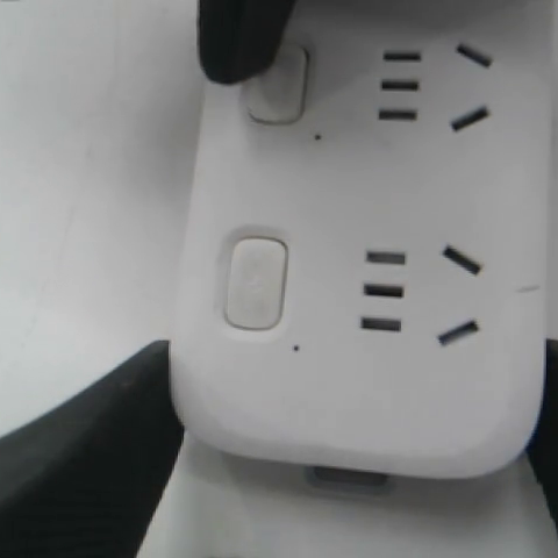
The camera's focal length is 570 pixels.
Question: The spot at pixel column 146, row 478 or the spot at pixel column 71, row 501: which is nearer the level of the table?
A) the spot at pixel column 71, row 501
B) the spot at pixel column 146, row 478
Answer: B

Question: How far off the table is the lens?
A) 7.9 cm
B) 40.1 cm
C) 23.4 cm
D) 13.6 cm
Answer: D

